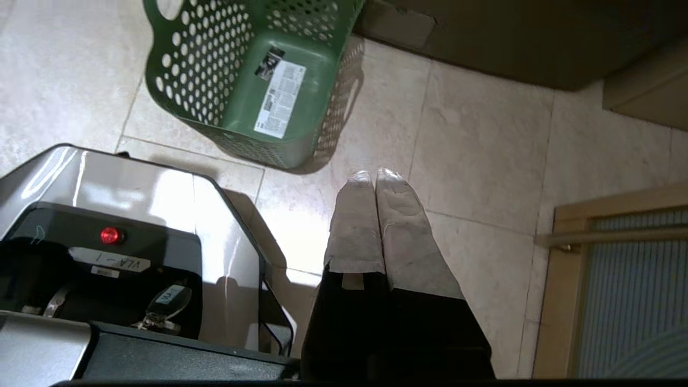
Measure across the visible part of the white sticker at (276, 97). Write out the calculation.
Actual size ≈ 7.2 cm
Edge pixels: (265, 94), (294, 104)
Apparent size = √((294 - 265)² + (104 - 94)²) = 31 px
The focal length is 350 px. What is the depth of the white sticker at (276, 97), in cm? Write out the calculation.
Distance from the camera = focal length × actual size / apparent size = 350 × 7.2 / 31 = 81.3 cm
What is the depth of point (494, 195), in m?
0.843
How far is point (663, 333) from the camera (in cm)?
54.7
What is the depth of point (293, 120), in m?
0.818
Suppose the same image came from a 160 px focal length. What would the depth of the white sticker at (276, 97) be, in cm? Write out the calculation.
Distance from the camera = focal length × actual size / apparent size = 160 × 7.2 / 31 = 37.2 cm
